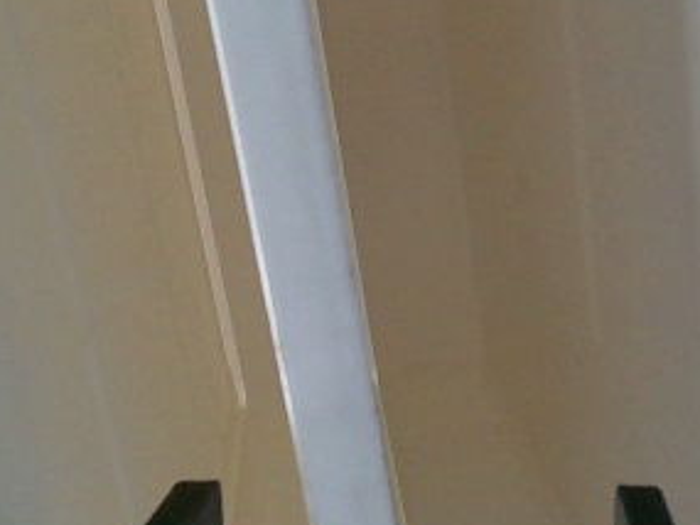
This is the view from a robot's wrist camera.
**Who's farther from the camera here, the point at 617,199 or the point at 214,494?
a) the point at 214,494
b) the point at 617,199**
b

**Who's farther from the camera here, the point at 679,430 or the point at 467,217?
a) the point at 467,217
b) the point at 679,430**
a

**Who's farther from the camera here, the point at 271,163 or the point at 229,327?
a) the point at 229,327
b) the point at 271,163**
a

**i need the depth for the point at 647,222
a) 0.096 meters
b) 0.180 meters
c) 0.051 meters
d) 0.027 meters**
b

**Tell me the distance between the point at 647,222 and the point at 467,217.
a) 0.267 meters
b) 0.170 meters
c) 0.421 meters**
a

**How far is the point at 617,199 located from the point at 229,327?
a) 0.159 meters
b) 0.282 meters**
b

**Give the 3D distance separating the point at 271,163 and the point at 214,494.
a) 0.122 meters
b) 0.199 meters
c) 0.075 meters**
c

